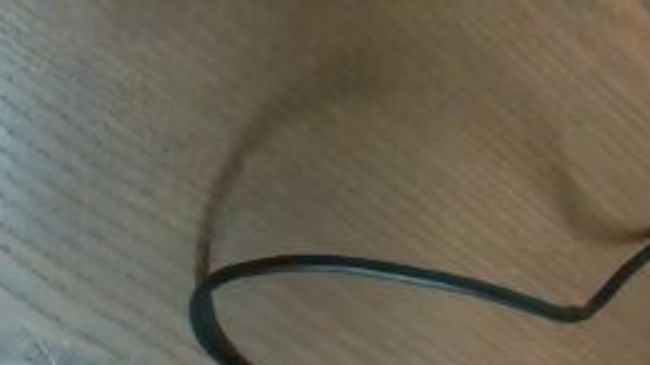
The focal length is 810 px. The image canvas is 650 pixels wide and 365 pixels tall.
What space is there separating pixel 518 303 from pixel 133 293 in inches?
5.58

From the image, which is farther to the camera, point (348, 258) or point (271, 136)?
point (348, 258)

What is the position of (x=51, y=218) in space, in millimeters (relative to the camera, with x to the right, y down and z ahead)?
(-85, 11, 244)

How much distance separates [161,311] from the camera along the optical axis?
0.265 m

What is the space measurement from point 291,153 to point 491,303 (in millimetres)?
99

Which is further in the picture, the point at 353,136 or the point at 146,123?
the point at 353,136

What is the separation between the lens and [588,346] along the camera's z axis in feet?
1.064

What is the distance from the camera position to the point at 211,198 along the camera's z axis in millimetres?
258

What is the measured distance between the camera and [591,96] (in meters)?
0.287

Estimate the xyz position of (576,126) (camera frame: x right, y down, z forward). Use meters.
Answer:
(0.086, -0.019, 0.289)

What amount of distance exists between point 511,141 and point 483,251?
1.61 inches

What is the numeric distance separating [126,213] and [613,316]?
7.60 inches

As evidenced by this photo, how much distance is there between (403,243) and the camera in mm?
284

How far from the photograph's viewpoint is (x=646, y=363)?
13.24 inches

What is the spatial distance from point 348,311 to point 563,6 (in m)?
0.124

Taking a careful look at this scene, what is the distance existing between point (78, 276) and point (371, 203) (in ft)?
0.324

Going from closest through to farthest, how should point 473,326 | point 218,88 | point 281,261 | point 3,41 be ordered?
point 3,41 → point 218,88 → point 281,261 → point 473,326

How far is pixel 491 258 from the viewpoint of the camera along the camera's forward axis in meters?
0.297

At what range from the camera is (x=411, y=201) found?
0.917 feet

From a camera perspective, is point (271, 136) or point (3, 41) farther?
point (271, 136)

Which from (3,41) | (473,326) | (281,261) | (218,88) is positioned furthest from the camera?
(473,326)

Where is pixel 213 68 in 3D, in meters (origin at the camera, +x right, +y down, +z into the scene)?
(-0.034, -0.034, 0.244)

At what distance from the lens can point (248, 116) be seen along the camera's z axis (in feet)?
0.829
